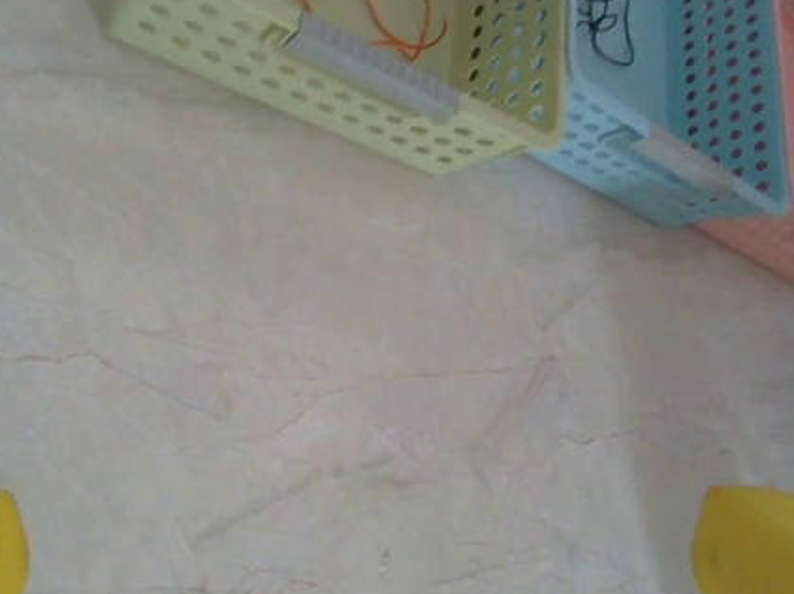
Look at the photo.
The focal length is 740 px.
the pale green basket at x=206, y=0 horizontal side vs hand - left
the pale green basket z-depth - 276 mm
